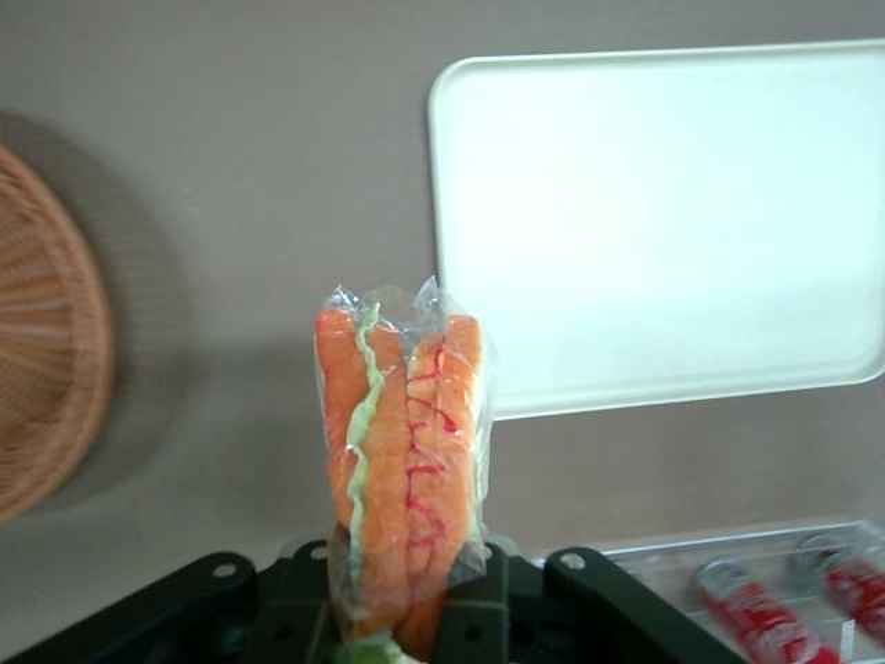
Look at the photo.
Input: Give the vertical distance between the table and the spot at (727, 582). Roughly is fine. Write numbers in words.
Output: two centimetres
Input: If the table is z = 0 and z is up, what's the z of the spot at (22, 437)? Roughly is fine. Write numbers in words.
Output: two centimetres
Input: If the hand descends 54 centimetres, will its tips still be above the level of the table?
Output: no
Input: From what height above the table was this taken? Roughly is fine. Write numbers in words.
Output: forty-one centimetres
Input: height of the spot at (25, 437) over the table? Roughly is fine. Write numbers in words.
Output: two centimetres
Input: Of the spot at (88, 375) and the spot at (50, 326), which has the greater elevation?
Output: the spot at (88, 375)
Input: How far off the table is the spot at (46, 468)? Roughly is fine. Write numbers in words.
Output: six centimetres
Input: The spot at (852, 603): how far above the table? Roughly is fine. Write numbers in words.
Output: four centimetres
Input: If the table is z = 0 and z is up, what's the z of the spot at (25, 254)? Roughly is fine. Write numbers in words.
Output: two centimetres
